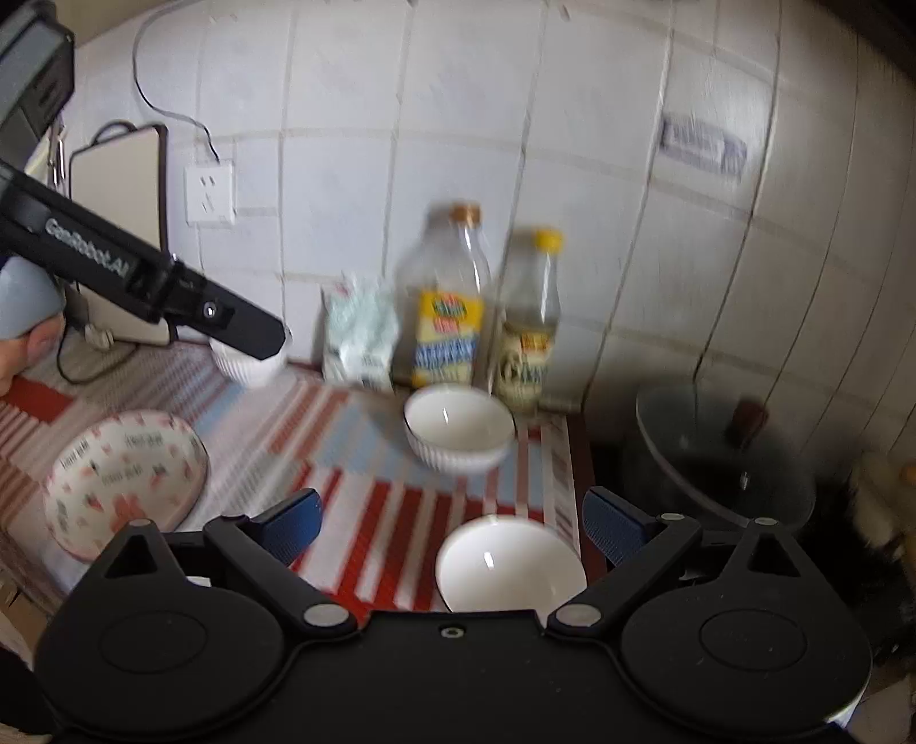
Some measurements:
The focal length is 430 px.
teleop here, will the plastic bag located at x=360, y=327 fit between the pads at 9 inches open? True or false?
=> true
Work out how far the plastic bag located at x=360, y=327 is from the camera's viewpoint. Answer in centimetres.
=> Depth: 54.9 centimetres.
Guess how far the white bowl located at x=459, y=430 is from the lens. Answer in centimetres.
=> It's 49.4 centimetres away.
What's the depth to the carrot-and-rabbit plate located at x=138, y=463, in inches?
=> Roughly 14.6 inches.
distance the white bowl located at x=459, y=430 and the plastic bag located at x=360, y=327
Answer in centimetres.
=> About 19.1 centimetres.
